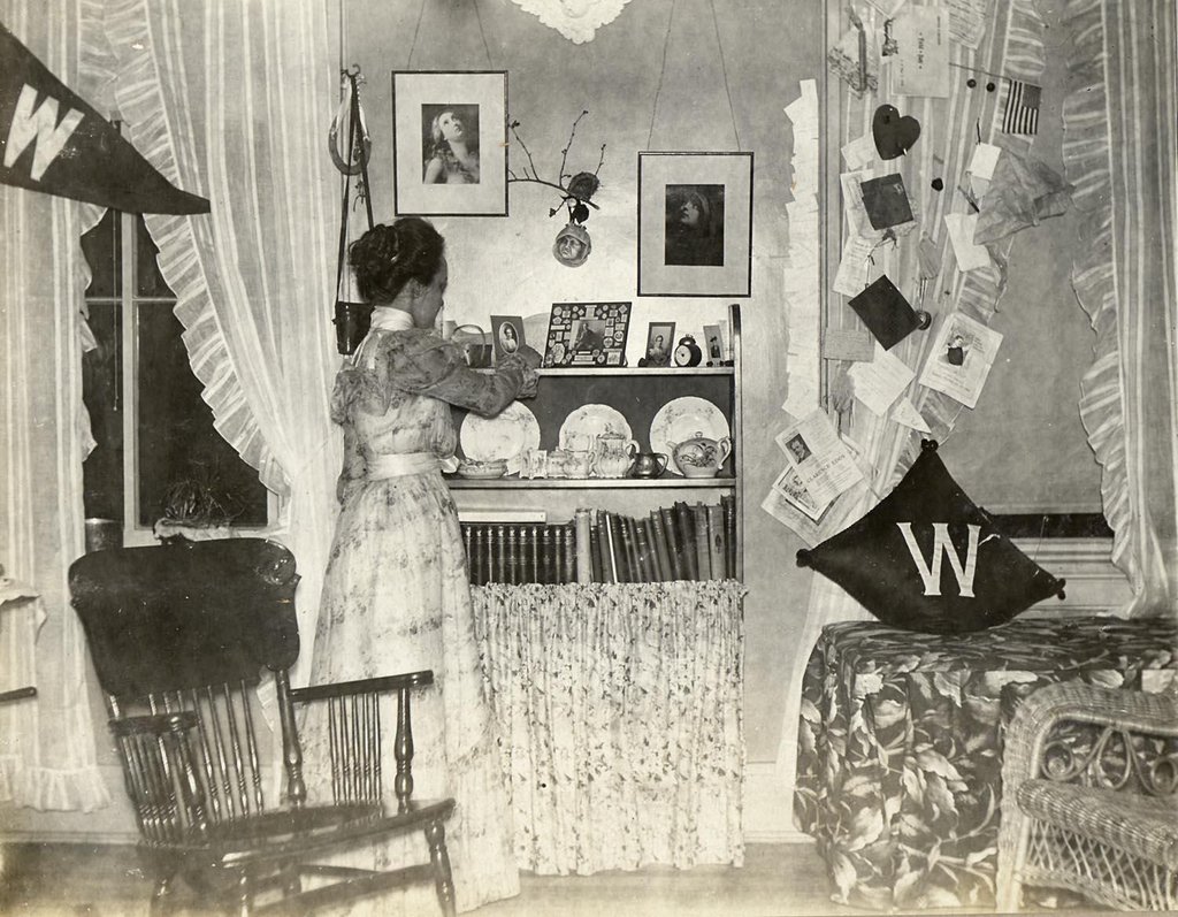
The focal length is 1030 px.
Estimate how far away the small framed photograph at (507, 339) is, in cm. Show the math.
Opposite edges: (499, 315), (499, 362)
Physical size ≈ 14.3 cm
Apparent size = 362 - 315 = 47 px
Distance from the camera = focal length · physical size / apparent size = 1030 · 14.3 / 47 = 313.4 cm
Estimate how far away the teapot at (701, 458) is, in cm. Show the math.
Opposite edges: (671, 455), (730, 455)
Physical size ≈ 18.2 cm
Apparent size = 730 - 671 = 59 px
Distance from the camera = focal length · physical size / apparent size = 1030 · 18.2 / 59 = 317.7 cm
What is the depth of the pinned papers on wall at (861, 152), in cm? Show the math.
Opposite edges: (843, 160), (876, 150)
Physical size ≈ 10.7 cm
Apparent size = √((876 - 843)² + (160 - 150)²) = 34 px
Distance from the camera = focal length · physical size / apparent size = 1030 · 10.7 / 34 = 324.1 cm
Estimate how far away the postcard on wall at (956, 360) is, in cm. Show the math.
Opposite edges: (978, 321), (945, 395)
Physical size ≈ 25.3 cm
Apparent size = √((978 - 945)² + (395 - 321)²) = 81 px
Distance from the camera = focal length · physical size / apparent size = 1030 · 25.3 / 81 = 321.7 cm
